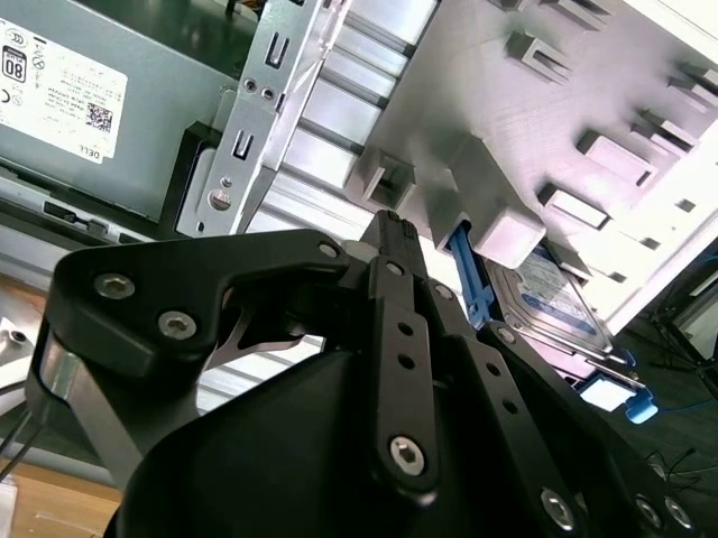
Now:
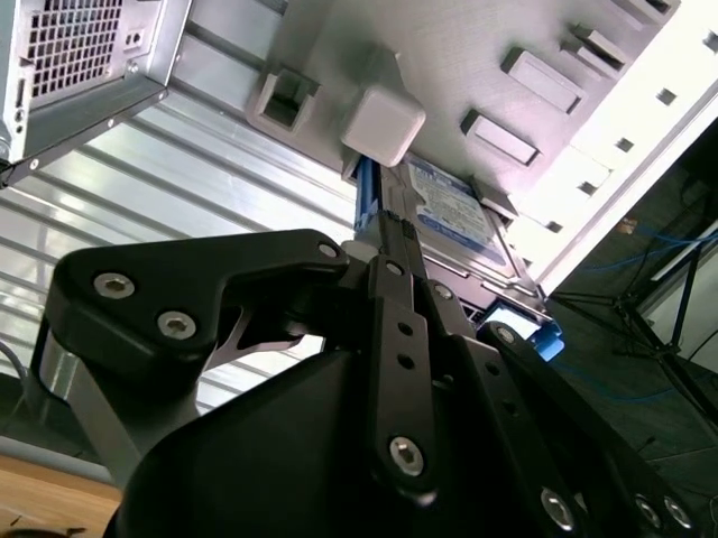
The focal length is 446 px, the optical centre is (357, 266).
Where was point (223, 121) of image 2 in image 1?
[324, 196]
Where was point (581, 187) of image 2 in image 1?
[644, 242]
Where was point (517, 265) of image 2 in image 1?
[604, 331]
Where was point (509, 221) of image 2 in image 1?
[585, 281]
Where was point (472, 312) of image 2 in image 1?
[575, 381]
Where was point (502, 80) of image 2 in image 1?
[577, 158]
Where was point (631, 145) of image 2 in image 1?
[692, 205]
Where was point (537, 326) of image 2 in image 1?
[632, 393]
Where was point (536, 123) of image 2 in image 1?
[607, 193]
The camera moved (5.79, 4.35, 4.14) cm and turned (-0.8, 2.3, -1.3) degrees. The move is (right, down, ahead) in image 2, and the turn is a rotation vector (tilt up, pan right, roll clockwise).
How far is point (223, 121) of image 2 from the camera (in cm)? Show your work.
In image 1: (324, 196)
Lens distortion: small
Corrected for the turn = (324, 196) rotated by (0.8, -2.3, 1.3) degrees = (308, 188)
Shift in x = 308 − 223 = 85 px
Pixels from centre = 308 − 357 = -49 px
Depth = (focal length × move right − pixels from centre × move ahead) / shift = (446 × 5.79 − (-49) × 4.14) / 85 = (2582.34 − (-202.86)) / 85 = 2785.2 / 85 = 32.8 cm
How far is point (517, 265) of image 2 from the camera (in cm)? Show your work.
In image 1: (604, 331)
Lens distortion: small
Corrected for the turn = (604, 331) rotated by (0.8, -2.3, 1.3) degrees = (579, 329)
Shift in y = 329 − 265 = 64 px
Pixels from centre = 329 − 266 = 63 px
Depth = (focal length × move down − pixels from centre × move ahead) / shift = (446 × 4.35 − 63 × 4.14) / 64 = (1940.1 − 260.82) / 64 = 1679.28 / 64 = 26.2 cm
